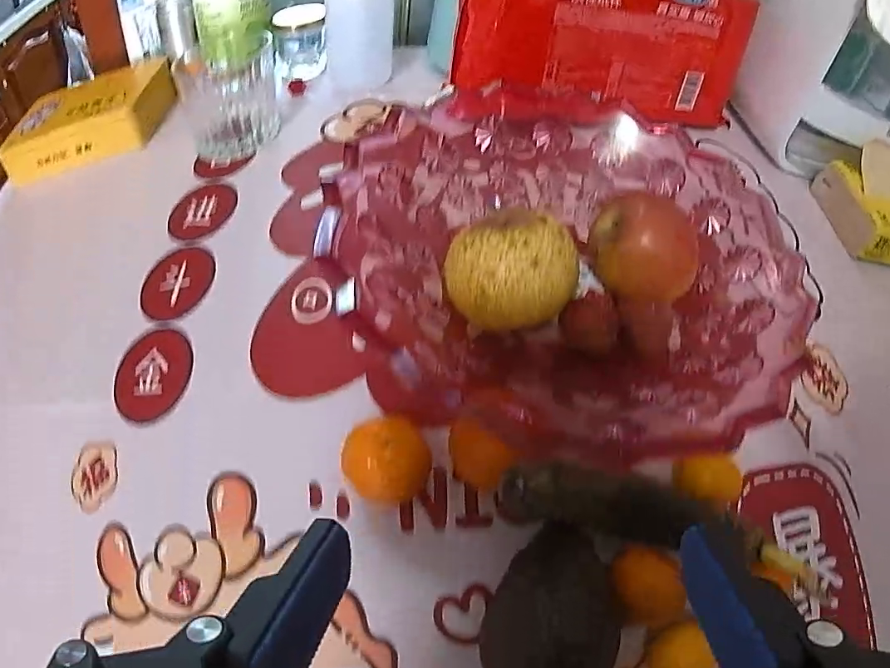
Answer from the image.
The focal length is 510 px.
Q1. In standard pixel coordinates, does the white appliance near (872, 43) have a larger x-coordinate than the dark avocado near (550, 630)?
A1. yes

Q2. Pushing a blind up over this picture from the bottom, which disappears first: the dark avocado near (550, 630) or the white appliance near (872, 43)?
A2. the dark avocado

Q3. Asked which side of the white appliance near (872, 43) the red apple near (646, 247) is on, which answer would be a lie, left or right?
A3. right

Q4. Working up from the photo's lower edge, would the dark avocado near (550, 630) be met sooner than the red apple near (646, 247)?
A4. yes

